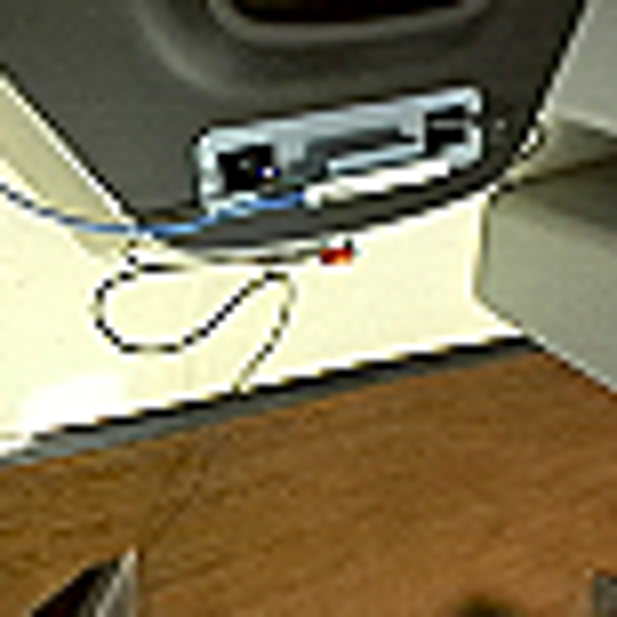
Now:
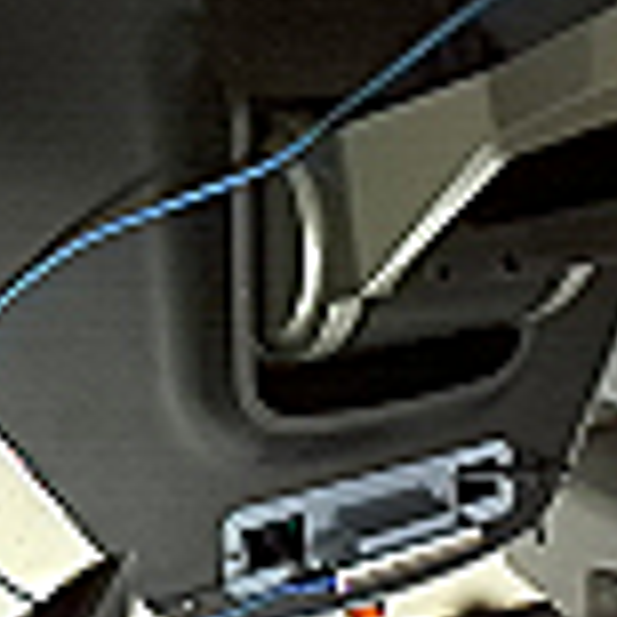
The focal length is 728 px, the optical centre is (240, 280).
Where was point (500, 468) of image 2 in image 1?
[469, 116]
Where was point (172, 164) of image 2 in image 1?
out of view
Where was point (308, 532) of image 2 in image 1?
[282, 162]
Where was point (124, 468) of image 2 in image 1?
[96, 75]
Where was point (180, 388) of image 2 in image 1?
out of view
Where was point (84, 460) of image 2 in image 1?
[55, 63]
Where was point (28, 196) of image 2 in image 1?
out of view
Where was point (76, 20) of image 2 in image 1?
out of view
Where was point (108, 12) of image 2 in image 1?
out of view
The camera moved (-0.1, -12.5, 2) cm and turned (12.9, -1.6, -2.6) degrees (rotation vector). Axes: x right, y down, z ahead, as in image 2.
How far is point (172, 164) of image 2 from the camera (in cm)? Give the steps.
In image 1: out of view, so can't triangulate
Depth ~ 37.8 cm
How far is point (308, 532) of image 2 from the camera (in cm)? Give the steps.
In image 1: (282, 162)
Lens distortion: small
Corrected for the turn = (282, 162) rotated by (-12.9, 1.6, 2.6) degrees = (304, 329)
Parallax in y = 329 - 532 = -203 px
Pixels from centre = 329 - 280 = 49 px
Depth = (focal length * move down - pixels from centre * move ahead) / parallax = (728 * (-12.5) - 49 * 2) / (-203) = (-9100 - 98) / (-203) = -9198 / (-203) = 45.3 cm
